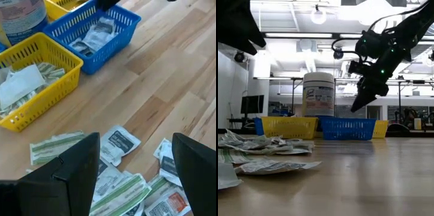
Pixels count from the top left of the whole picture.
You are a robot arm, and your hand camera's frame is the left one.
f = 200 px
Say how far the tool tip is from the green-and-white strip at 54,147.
20.4 centimetres.
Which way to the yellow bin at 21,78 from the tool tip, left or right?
Left.
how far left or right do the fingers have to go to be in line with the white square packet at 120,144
Left 0.8 centimetres.
